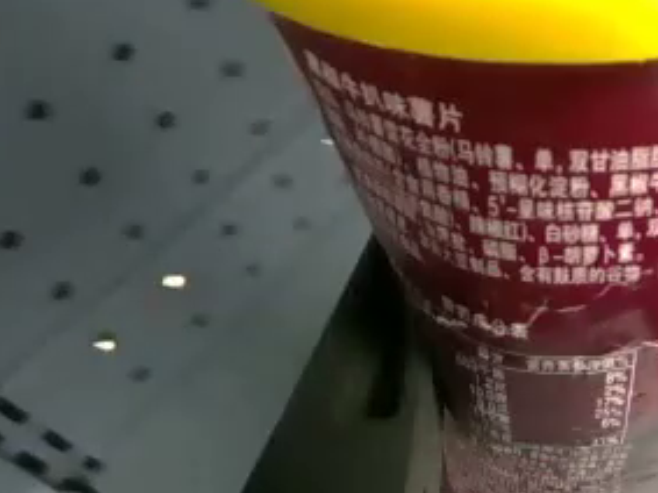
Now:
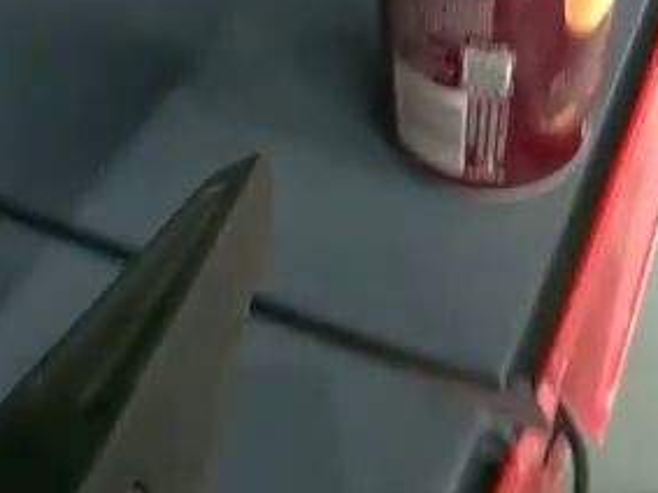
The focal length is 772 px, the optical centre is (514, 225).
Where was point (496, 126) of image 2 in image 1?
moved
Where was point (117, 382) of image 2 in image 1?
on the gripper
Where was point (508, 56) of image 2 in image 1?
moved
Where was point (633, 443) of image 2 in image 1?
out of view
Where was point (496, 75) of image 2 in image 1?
moved
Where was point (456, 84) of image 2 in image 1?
moved
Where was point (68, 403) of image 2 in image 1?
on the gripper
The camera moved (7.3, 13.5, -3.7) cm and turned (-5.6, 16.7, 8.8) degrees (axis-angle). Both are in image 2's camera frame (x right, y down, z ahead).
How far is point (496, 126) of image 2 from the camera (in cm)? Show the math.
In image 1: it moved, so can't triangulate
Depth ≈ 21.0 cm
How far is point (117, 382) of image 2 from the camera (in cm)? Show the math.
In image 1: it moves with the camera, so can't triangulate
Depth ≈ 8.0 cm
